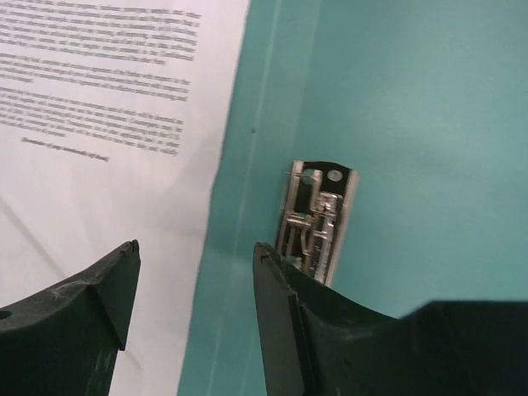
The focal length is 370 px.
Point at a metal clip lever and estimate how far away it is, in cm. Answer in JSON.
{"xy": [323, 181], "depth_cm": 18.9}
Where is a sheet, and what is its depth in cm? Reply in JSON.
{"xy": [88, 84], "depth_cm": 22.4}
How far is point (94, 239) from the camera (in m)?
0.240
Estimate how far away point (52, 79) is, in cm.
23.2
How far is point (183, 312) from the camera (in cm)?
22.8
